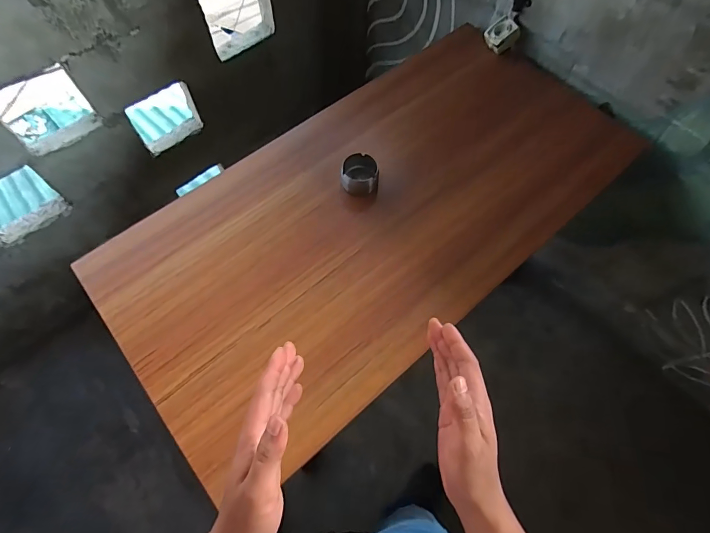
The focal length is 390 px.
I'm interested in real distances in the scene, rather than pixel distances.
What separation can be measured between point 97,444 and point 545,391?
64.53 inches

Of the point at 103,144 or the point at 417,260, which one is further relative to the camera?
the point at 103,144

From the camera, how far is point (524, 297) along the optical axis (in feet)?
5.254

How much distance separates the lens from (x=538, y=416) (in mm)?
1494

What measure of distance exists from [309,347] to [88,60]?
3.319 feet

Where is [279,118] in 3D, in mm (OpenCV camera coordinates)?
(-313, -615, 1617)

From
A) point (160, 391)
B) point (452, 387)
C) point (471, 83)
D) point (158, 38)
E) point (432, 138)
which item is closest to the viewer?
point (452, 387)

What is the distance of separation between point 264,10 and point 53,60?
68.0 centimetres

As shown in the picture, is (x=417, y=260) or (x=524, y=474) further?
(x=524, y=474)

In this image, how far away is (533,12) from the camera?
1028 mm

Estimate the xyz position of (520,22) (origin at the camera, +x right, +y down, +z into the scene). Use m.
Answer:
(0.453, -0.670, 1.066)

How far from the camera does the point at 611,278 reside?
1.390m

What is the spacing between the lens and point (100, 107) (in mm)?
1152

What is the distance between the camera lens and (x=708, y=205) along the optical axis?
1010 millimetres

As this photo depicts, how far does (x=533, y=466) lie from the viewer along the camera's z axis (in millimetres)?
1449

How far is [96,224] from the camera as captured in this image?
4.579 feet

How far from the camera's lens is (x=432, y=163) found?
90.5 centimetres

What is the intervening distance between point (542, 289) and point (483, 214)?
89.3 cm

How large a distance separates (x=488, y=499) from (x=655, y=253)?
1255mm

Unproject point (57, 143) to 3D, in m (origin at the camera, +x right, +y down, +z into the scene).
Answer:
(-0.869, -0.358, 1.135)

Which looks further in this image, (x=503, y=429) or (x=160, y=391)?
(x=503, y=429)

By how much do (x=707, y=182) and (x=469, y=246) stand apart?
670 mm

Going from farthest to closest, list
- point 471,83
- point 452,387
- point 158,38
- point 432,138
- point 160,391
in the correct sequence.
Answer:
point 158,38 > point 471,83 > point 432,138 > point 160,391 > point 452,387
